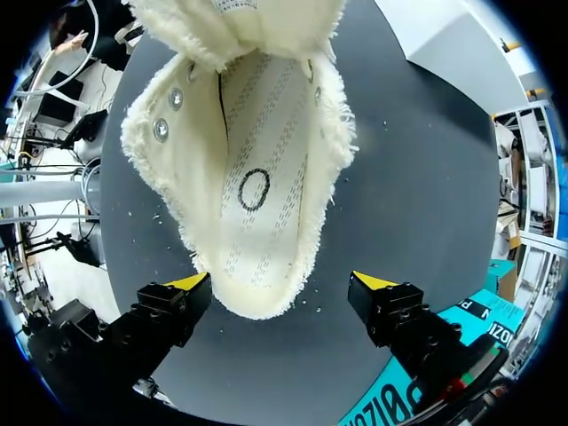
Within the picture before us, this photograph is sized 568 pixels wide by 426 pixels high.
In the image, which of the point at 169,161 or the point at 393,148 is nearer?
the point at 169,161

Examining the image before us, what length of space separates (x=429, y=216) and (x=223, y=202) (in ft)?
0.707

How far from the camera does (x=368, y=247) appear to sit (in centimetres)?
16.5

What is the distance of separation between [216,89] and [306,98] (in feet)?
0.252

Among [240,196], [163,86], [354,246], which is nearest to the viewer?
[163,86]

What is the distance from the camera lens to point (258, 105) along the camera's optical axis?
0.452 ft

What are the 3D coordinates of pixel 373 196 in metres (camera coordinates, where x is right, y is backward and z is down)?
(0.081, -0.161, -0.013)

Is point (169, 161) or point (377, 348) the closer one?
point (169, 161)

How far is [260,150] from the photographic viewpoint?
141 millimetres

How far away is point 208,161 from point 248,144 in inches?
1.55

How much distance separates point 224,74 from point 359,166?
0.152 metres

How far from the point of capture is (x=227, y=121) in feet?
0.449

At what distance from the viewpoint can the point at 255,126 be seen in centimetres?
13.9

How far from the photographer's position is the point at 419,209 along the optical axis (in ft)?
0.544

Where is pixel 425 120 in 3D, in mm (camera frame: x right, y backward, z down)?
(166, -157, -108)

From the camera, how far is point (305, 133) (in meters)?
0.142

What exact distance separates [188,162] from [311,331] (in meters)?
0.193

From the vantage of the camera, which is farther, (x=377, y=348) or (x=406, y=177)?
(x=377, y=348)

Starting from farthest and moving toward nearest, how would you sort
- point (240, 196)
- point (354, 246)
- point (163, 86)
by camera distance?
point (354, 246) > point (240, 196) > point (163, 86)

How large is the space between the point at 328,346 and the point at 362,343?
47 millimetres

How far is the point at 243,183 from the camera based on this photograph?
14.1 cm

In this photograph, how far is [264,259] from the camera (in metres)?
0.147

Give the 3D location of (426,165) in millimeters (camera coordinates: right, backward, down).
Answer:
(158, -162, -51)
